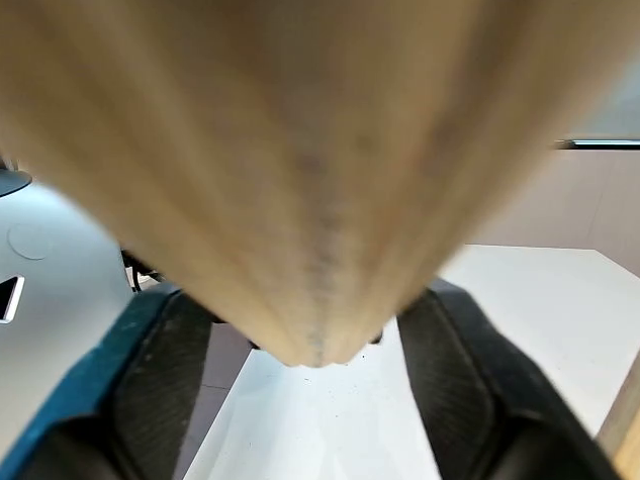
In this picture, how far from the camera is the spot at pixel (263, 373) (centimeters)? 43.9
The spot at pixel (262, 406) closer than the spot at pixel (430, 432)? Return a boolean. false
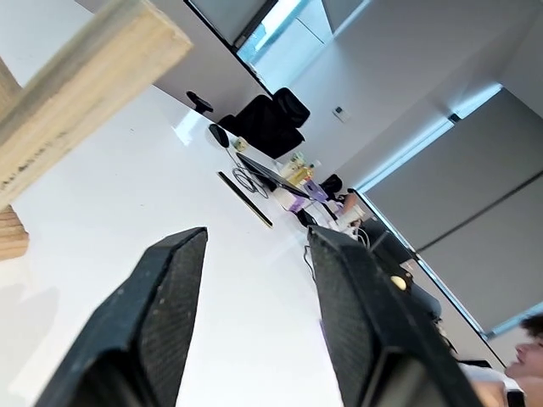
In this picture, how far from the camera is the spot at pixel (102, 34) (centimeters)? 11.2
The spot at pixel (16, 221) closer than the spot at pixel (13, 192)? Return a boolean. false
